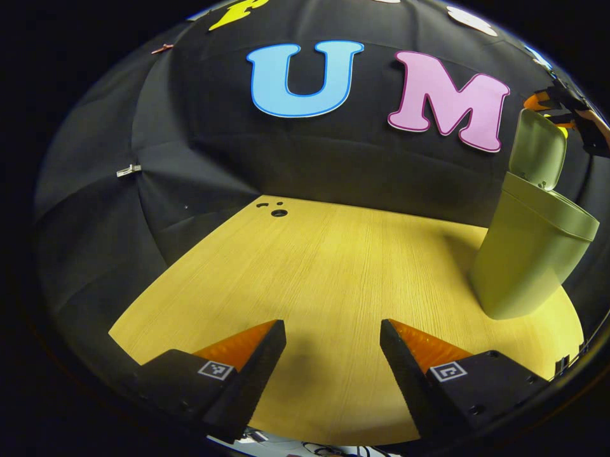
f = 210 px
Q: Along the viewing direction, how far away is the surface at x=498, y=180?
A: 15.8 in
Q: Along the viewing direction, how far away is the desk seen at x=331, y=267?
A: 17.1 in
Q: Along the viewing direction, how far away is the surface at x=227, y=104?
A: 19.6 in
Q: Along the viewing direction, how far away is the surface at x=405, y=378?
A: 2.9 in
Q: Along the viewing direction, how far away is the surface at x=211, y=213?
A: 29.9 in
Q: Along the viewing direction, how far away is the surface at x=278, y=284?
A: 15.3 in
